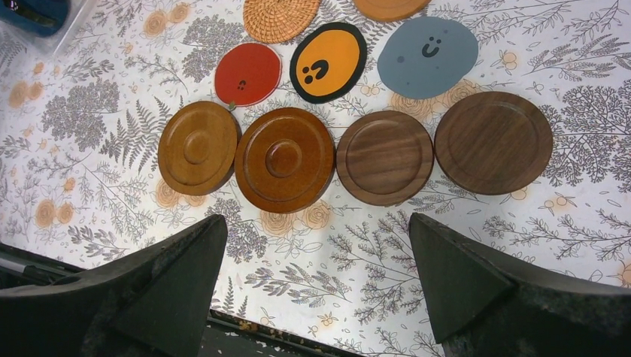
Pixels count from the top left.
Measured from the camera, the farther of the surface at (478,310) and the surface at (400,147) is the surface at (400,147).
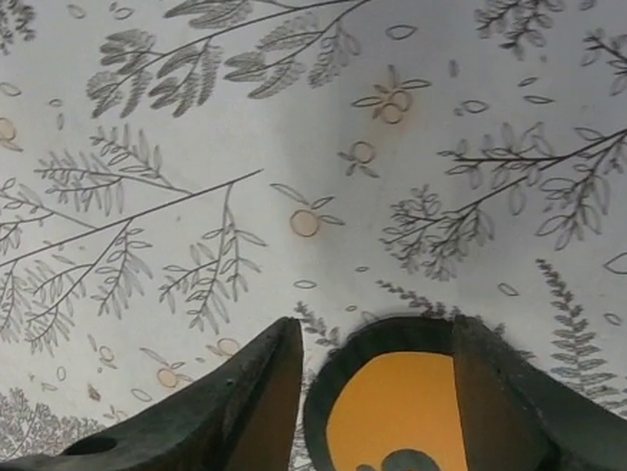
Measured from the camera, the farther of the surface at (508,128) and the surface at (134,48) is the surface at (134,48).
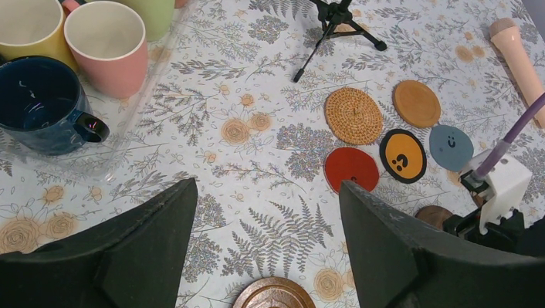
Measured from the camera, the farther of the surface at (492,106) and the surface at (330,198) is the surface at (492,106).
